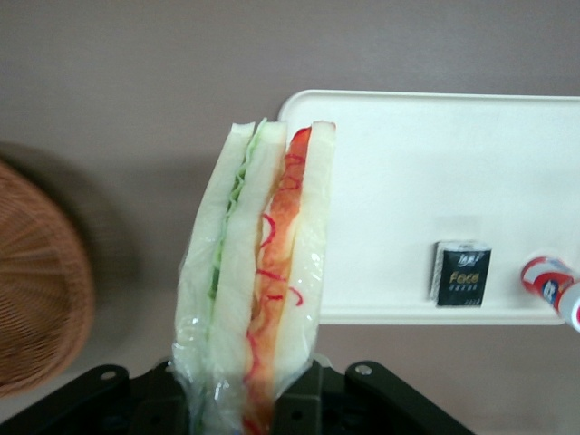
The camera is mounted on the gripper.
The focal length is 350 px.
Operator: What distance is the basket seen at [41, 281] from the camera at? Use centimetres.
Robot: 40.4 cm.
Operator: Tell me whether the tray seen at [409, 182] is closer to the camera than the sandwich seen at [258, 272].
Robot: No
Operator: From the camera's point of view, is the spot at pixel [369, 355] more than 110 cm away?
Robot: No
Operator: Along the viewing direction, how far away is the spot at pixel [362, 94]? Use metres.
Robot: It's roughly 0.364 m from the lens.
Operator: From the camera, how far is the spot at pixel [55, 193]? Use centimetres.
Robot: Depth: 38.7 cm.
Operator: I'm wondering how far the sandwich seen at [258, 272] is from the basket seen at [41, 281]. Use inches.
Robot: The distance is about 15.8 in.
